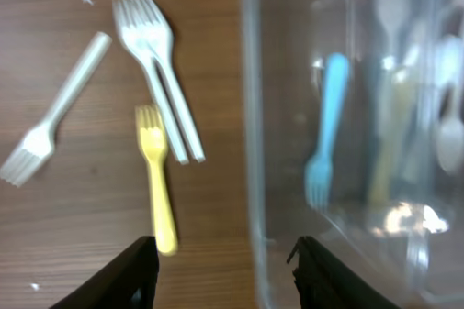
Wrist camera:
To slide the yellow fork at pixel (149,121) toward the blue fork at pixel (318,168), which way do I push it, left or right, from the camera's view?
Right

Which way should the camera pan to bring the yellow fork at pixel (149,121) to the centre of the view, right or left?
Left

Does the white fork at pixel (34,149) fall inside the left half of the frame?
Yes

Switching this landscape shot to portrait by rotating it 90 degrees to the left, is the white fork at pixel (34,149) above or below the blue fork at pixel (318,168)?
Below

